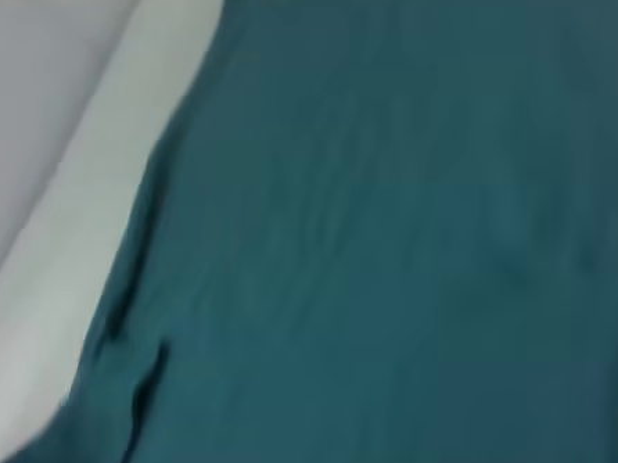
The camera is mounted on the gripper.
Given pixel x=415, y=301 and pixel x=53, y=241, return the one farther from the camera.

Pixel x=53, y=241

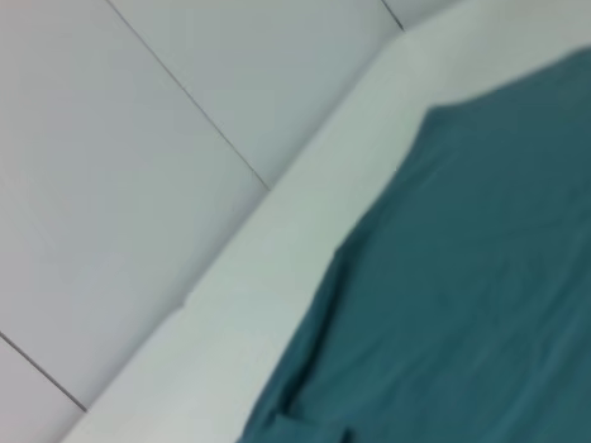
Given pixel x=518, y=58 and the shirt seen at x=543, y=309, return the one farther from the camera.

Pixel x=518, y=58

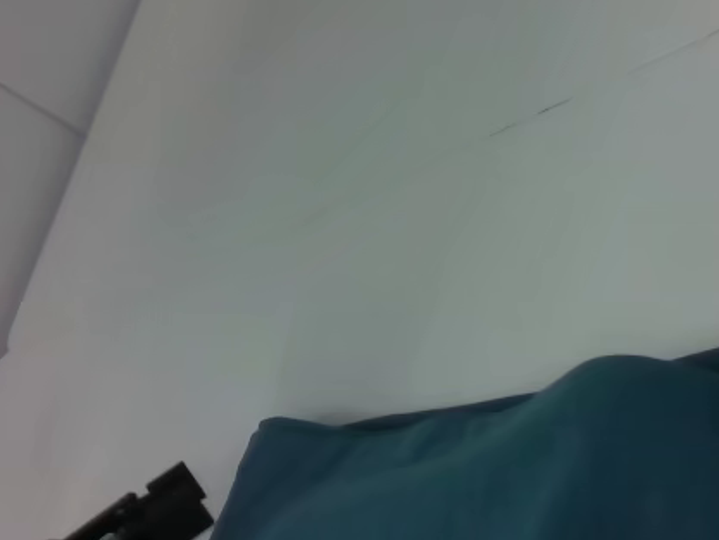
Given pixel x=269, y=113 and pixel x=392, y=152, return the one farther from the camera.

Pixel x=269, y=113

